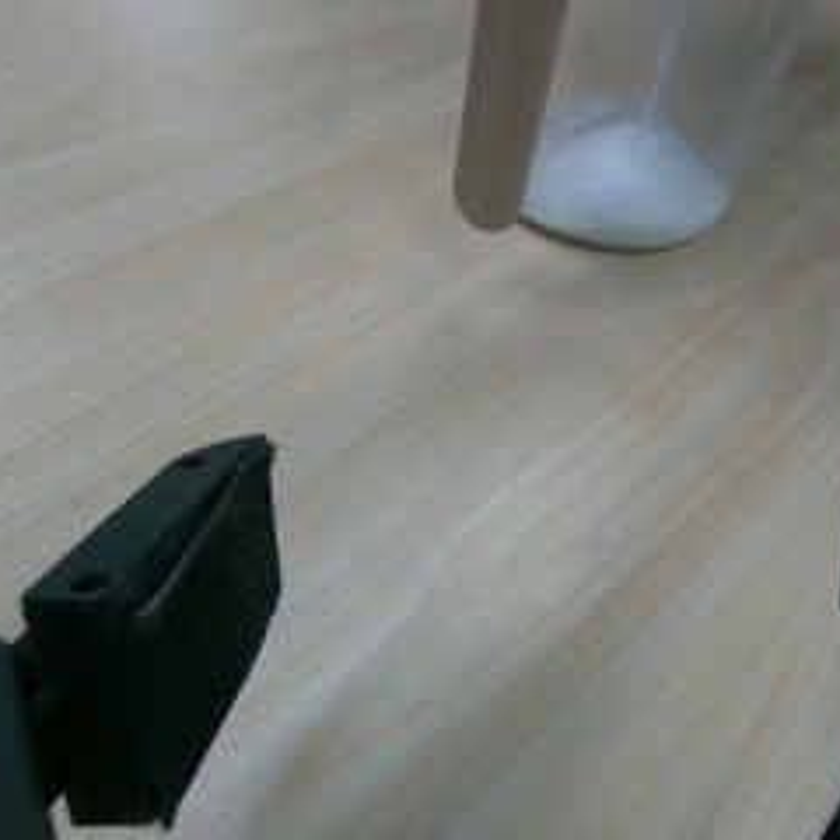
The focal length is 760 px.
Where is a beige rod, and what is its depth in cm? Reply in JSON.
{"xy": [505, 106], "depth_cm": 15.2}
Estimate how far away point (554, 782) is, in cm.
12.3
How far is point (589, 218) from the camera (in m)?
0.204
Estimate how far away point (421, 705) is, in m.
0.128
